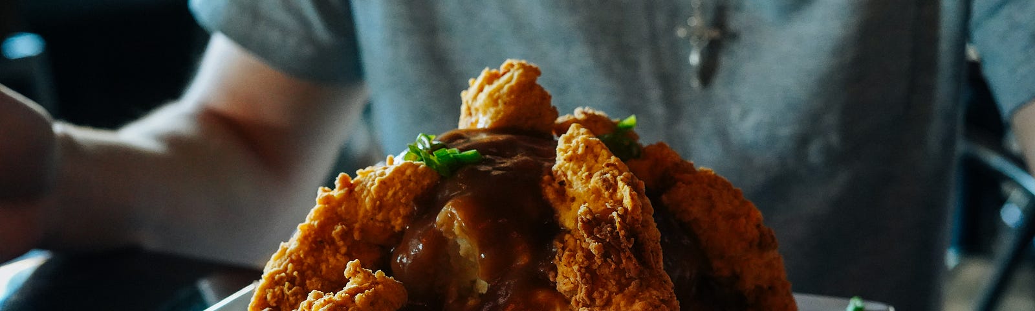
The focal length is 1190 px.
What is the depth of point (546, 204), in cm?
39.4
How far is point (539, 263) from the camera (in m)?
0.382
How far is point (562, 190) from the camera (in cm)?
39.4
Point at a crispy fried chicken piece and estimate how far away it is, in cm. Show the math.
Location: (507, 100)
Edges: (463, 100), (556, 108)
Size in pixels = sqrt((556 - 463)^2 + (108 - 100)^2) = 93 px
Actual size: about 3.4 cm
Depth = focal length * actual size / size in pixels = 1190 * 3.4 / 93 = 43.5 cm
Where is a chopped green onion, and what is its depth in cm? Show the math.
Location: (439, 155)
Edges: (407, 148), (480, 160)
Size in pixels = sqrt((480 - 407)^2 + (160 - 148)^2) = 74 px
Actual size: about 2.5 cm
Depth = focal length * actual size / size in pixels = 1190 * 2.5 / 74 = 40.2 cm
